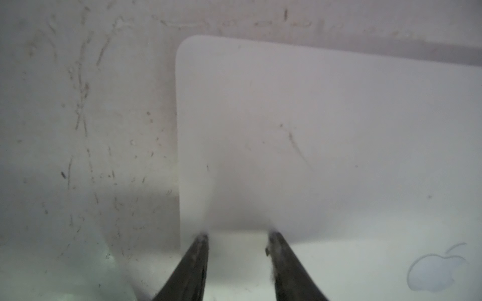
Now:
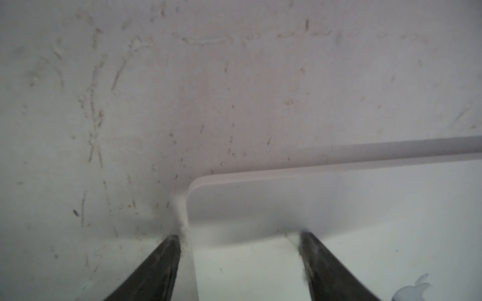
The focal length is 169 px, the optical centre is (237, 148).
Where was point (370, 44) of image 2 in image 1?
[335, 12]
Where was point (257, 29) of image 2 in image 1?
out of view
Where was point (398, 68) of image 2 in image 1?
[371, 45]
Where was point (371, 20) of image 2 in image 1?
out of view
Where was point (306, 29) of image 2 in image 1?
out of view
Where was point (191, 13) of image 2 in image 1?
out of view
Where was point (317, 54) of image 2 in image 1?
[271, 21]
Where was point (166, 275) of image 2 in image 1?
on the gripper
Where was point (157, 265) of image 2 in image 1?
on the gripper
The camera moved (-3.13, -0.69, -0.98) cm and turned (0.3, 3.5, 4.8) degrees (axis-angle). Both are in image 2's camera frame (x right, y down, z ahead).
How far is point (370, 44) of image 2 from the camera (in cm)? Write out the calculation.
Same point in image 1: (335, 12)
Lens distortion: small, but non-square pixels can throw off triangulation
Estimated depth ≈ 7.8 cm
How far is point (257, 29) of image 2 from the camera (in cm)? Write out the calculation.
Same point in image 1: out of view, so can't triangulate
Estimated depth ≈ 7.2 cm
